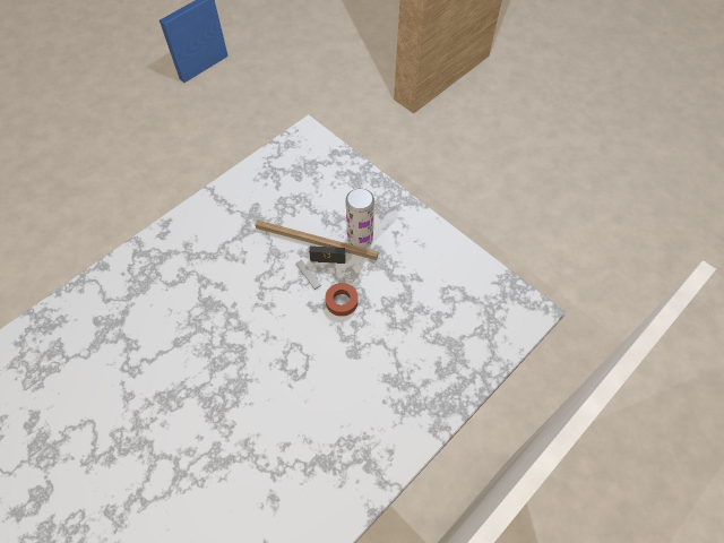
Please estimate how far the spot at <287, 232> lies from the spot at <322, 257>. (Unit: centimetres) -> 9.7 cm
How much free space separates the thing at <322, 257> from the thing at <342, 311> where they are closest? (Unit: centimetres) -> 5.3 cm
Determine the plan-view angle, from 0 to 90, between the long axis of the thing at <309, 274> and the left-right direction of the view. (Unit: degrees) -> 55 degrees
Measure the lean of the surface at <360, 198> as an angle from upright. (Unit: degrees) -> 90 degrees
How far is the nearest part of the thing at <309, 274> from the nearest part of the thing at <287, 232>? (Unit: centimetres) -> 4.4 cm
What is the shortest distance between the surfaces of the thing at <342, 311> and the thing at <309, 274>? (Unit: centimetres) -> 2.2 cm
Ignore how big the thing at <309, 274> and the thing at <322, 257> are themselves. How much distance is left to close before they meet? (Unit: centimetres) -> 1.2 cm
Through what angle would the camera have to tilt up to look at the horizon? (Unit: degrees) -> 60 degrees
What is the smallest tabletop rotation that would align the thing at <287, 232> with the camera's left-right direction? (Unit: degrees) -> 17 degrees
